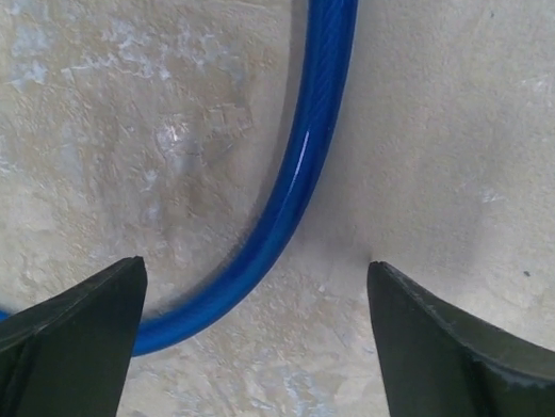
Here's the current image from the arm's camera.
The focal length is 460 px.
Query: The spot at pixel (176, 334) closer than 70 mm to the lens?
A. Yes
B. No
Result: B
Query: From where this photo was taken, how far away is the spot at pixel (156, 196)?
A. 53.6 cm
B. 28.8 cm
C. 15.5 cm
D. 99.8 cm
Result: C
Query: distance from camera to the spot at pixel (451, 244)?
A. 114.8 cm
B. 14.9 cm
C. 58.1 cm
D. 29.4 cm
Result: B
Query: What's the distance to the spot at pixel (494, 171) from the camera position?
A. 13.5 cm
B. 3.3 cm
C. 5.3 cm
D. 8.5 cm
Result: A
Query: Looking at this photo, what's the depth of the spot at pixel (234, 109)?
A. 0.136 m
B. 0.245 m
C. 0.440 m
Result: A
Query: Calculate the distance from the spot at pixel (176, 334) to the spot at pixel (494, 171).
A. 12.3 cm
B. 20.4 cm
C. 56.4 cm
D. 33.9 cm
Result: A
